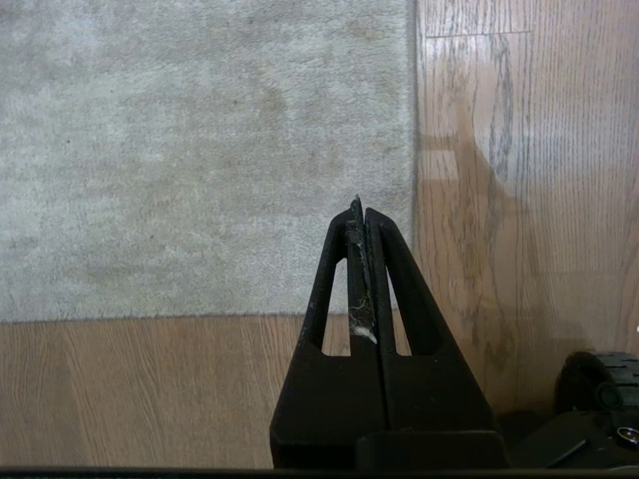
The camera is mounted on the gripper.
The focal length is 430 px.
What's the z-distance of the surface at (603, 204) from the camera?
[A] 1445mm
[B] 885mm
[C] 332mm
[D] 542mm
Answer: D
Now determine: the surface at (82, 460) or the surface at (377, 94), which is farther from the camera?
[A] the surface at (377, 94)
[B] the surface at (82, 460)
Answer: B
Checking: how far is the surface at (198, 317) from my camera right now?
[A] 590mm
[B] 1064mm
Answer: A
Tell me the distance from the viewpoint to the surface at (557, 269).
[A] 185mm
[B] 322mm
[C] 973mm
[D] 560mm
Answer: D
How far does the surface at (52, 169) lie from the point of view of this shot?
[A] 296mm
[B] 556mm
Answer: B
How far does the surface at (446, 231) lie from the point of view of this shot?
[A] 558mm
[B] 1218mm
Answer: A
